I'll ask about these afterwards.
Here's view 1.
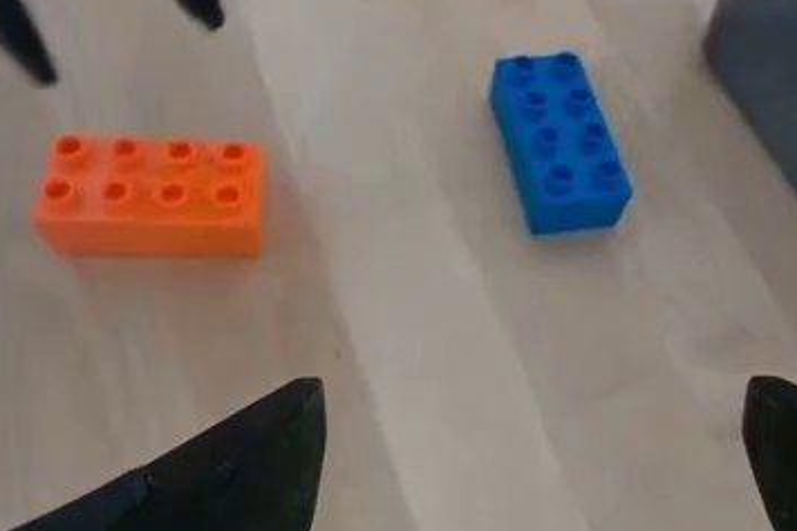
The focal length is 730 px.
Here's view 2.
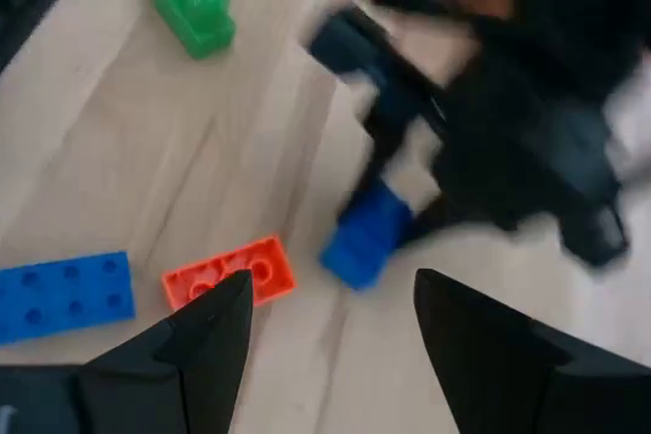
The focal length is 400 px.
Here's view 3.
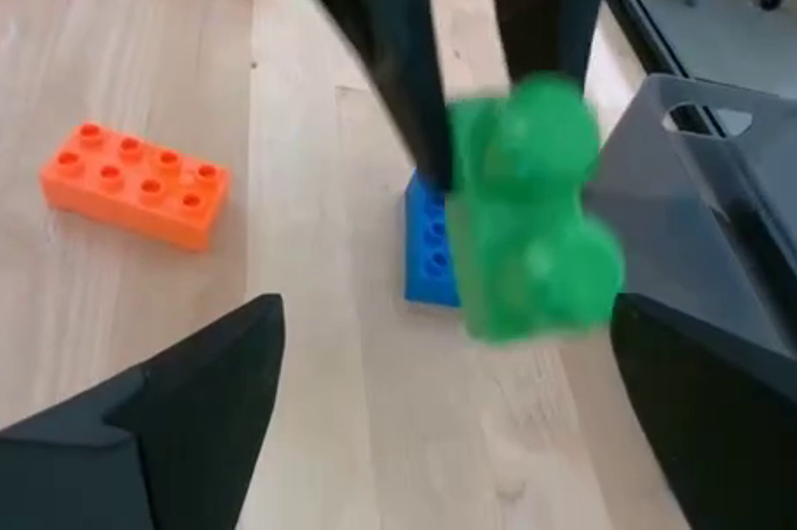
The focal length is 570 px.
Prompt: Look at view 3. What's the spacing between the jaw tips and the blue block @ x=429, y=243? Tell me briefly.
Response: approx 0.140 m

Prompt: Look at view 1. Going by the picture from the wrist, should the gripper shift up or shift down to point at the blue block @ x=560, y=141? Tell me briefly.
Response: Head up to aim at the blue block @ x=560, y=141.

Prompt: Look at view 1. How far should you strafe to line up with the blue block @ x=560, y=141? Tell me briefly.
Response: Estimate: 0.021 m to the right.

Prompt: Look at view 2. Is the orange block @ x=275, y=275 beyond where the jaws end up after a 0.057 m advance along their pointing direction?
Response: Yes

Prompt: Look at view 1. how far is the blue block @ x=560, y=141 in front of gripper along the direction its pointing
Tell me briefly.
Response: 0.144 m or so.

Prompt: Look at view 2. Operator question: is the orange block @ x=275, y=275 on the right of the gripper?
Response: No

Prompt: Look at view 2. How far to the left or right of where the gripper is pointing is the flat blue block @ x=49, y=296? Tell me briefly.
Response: Something like 0.118 m to the left.

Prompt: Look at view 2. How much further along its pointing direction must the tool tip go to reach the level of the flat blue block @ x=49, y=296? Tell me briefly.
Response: I'd say 0.053 m.

